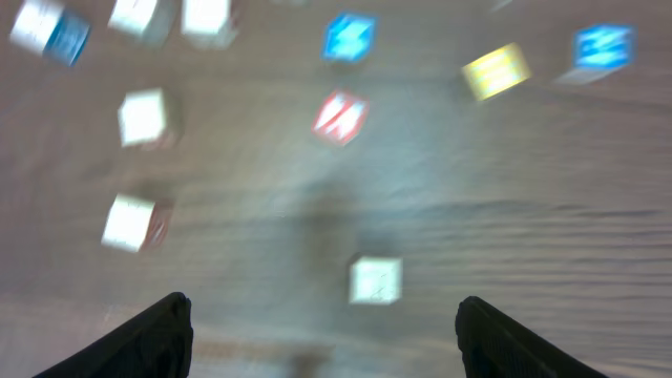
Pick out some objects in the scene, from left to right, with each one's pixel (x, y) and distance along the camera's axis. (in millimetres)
1. white cube: [36, 22], 262 mm
2. blue cube: [43, 27], 262 mm
3. white cube: [127, 226], 251 mm
4. white cube: [147, 117], 255 mm
5. white cube: [207, 23], 258 mm
6. red striped cube: [341, 117], 250 mm
7. blue cube: [350, 37], 251 mm
8. white cube: [374, 280], 245 mm
9. yellow cube: [505, 67], 247 mm
10. blue cube: [602, 46], 247 mm

